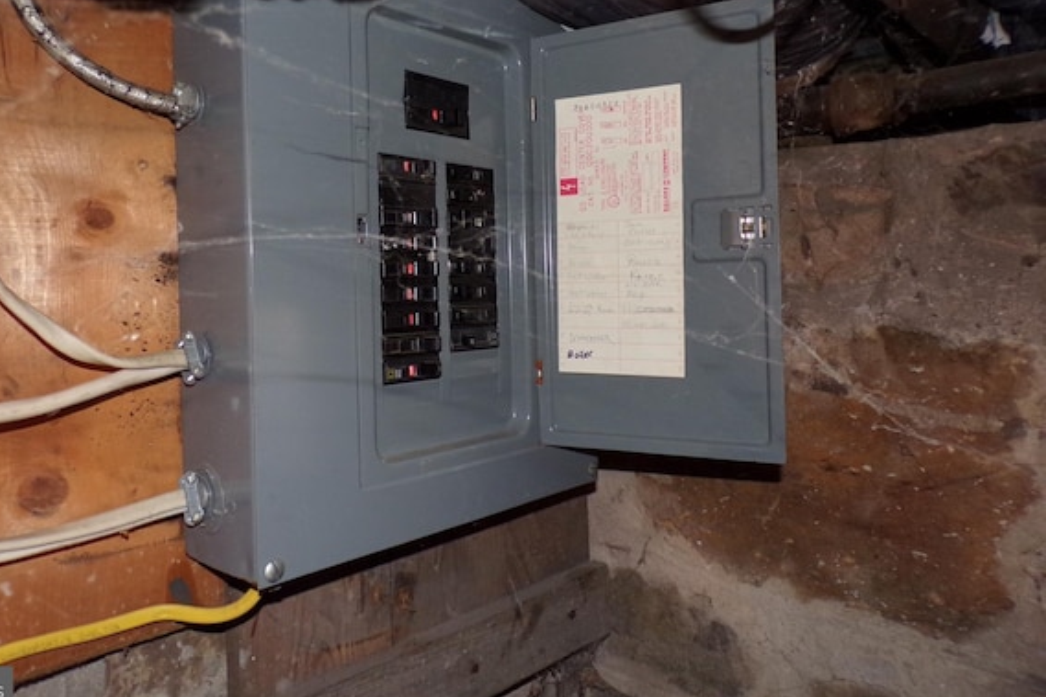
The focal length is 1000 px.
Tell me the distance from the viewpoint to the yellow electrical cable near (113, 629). Approx. 584 mm
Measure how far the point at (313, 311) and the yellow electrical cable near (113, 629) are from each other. Approx. 222 mm
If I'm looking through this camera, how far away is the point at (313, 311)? Approx. 562 mm
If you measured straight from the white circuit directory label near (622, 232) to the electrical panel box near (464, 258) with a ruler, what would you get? Approx. 108 mm
